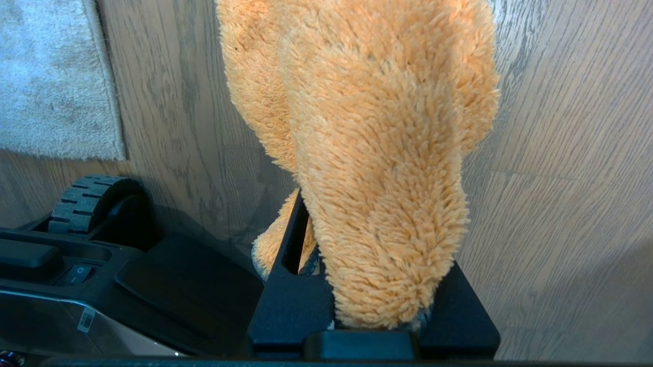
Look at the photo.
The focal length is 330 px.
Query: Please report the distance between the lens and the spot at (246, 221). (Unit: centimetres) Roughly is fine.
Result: About 53cm
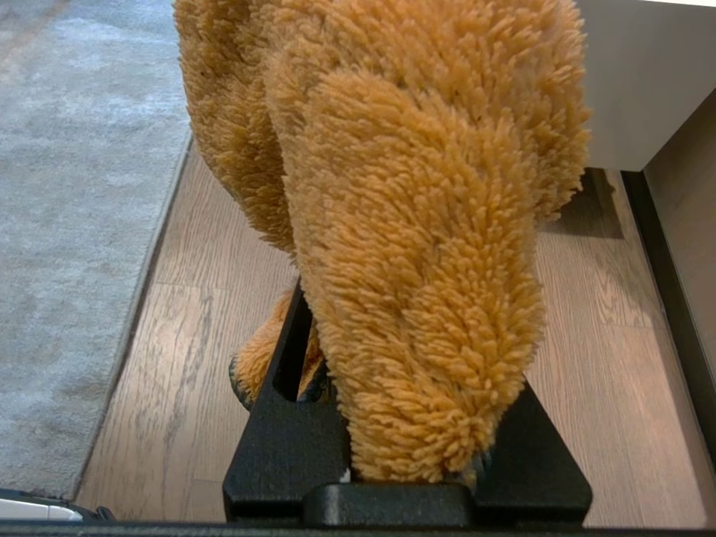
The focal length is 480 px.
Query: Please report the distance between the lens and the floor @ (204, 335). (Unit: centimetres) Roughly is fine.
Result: About 75cm
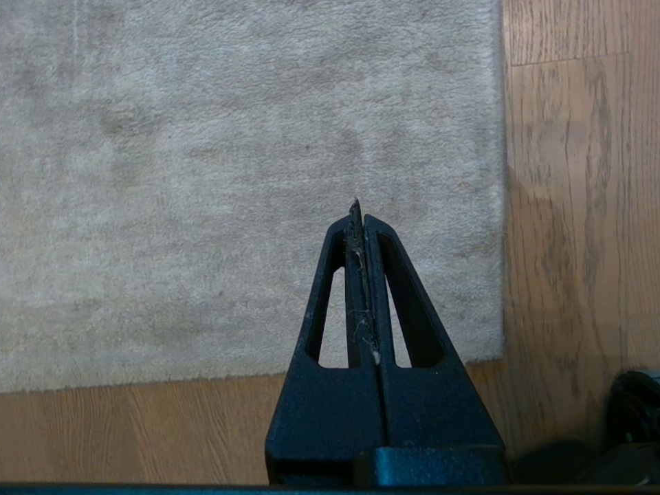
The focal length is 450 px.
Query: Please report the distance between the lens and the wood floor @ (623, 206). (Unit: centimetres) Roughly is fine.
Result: About 51cm
